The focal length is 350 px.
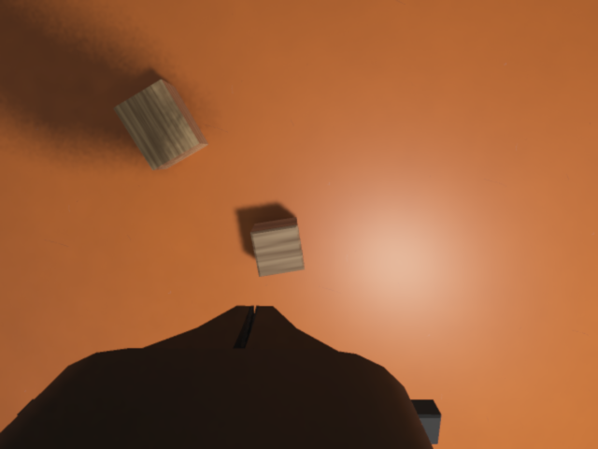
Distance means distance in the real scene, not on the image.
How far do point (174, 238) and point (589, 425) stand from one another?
16.19 inches

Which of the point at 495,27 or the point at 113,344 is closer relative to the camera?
the point at 495,27

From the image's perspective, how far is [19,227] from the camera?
276mm

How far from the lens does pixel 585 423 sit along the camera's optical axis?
0.33m

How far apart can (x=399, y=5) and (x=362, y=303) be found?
229mm

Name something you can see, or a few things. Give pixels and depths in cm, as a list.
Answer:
- block [161, 125]: 23.7 cm
- cube [277, 247]: 25.0 cm

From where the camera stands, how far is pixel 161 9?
0.816ft

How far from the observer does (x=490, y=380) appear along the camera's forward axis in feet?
1.03

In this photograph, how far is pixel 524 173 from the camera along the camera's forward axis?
0.28 m

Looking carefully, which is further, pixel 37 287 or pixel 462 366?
pixel 462 366

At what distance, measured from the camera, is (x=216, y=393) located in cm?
6.0

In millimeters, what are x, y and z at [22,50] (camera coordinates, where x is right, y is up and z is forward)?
(-198, 125, 252)

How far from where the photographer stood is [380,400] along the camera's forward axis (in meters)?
0.06

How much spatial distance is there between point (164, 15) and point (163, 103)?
0.07 metres

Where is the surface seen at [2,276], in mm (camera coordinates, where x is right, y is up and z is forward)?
(-240, -42, 284)

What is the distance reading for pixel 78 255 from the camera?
0.28 meters

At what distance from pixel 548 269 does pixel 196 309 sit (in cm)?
29.7

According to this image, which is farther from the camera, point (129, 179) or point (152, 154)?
point (129, 179)
